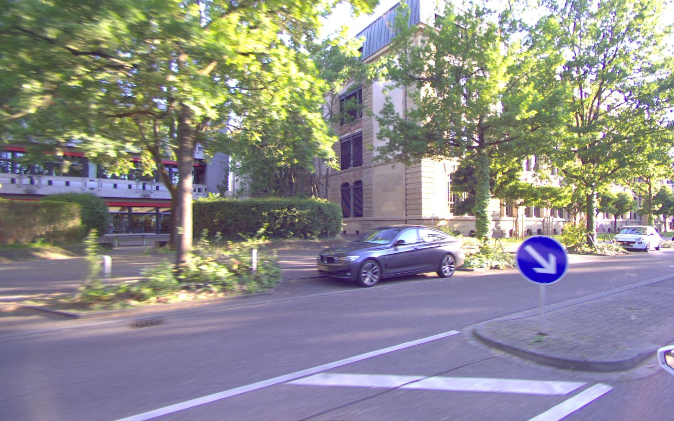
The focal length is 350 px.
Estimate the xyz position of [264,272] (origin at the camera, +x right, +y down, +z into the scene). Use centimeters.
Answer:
(-175, 133, 811)

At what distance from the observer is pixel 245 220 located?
57.3 ft

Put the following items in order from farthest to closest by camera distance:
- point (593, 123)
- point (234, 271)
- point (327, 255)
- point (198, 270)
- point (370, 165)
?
point (370, 165) → point (593, 123) → point (327, 255) → point (234, 271) → point (198, 270)

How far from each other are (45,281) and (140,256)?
495 cm

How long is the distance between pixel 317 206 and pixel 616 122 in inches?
591

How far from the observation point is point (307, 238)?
1852 centimetres

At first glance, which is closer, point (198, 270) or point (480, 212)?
point (198, 270)

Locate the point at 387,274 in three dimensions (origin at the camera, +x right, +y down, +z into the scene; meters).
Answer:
(1.37, 1.70, 9.87)

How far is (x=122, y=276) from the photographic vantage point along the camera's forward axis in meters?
8.96

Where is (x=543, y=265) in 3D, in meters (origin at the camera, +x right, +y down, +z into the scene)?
(2.56, 0.63, 4.34)

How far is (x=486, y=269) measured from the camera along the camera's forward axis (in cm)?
1125

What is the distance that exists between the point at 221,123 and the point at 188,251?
3.03 meters

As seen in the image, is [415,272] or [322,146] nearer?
[322,146]

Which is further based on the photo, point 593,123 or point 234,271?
point 593,123

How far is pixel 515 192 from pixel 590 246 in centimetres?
813

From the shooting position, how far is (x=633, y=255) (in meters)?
15.7

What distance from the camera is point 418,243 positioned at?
378 inches

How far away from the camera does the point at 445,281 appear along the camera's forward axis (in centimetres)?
891

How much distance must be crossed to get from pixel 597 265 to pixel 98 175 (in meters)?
37.2

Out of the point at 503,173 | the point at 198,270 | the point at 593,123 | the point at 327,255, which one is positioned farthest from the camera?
the point at 503,173

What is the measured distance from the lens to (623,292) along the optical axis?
7.08m

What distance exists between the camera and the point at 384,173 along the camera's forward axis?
30886mm

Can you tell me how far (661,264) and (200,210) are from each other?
19.6m
